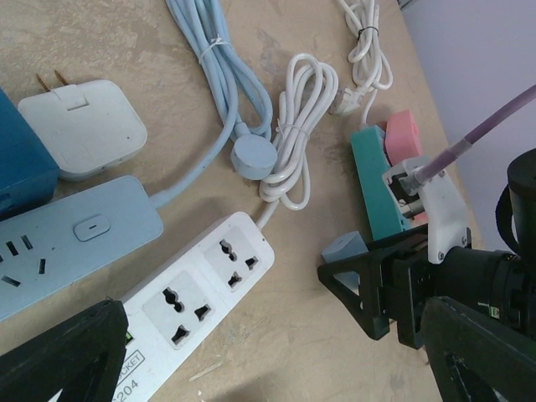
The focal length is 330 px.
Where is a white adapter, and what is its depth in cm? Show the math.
Position in the image: (86, 123)
Edges: (62, 87), (111, 166)
Size in the image = √((111 - 62)² + (166 - 87)²) = 93 px
Actual size ≈ 5.7 cm
Distance = focal length × actual size / size in the image = 330 × 5.7 / 93 = 20.2 cm
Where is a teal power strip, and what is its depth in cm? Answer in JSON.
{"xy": [388, 222], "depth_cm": 34.1}
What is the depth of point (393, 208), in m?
0.339
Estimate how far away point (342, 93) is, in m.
0.369
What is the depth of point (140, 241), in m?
0.195
